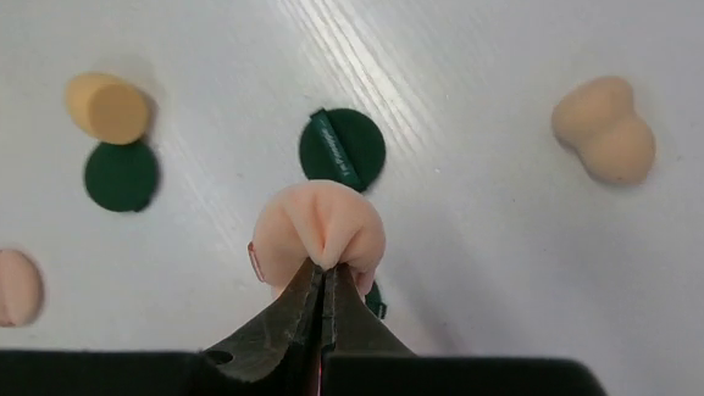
What does the peach sponge at pixel [607, 130] measure lengthwise? Tell me briefly. Roughly 55 millimetres.
Estimate how far from the lens the dark green disc at pixel [342, 148] is. Tell me briefly. The depth is 279 millimetres.
